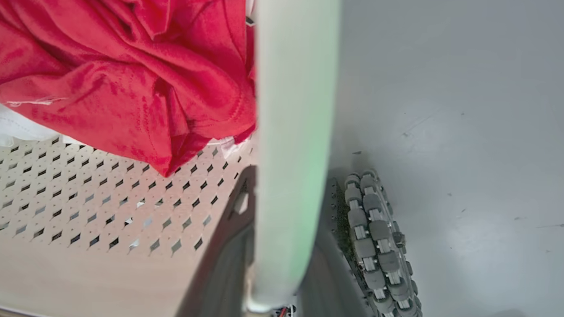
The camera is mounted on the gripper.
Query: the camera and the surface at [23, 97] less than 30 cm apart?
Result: Yes.
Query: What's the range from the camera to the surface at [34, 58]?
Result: 16.1 cm.
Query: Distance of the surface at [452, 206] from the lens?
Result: 47.3 cm.
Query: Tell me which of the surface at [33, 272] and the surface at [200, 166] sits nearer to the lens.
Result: The surface at [33, 272].
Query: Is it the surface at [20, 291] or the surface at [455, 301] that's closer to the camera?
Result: The surface at [20, 291].
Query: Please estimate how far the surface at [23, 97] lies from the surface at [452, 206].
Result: 52.3 cm.
